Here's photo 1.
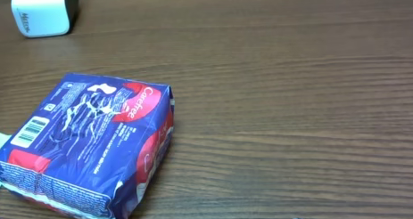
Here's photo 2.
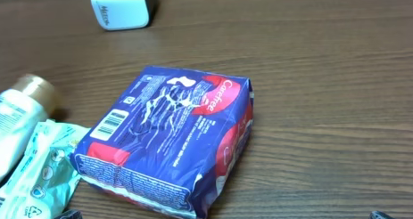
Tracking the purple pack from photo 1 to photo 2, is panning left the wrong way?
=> yes
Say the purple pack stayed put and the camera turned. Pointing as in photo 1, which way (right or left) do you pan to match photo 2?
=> left
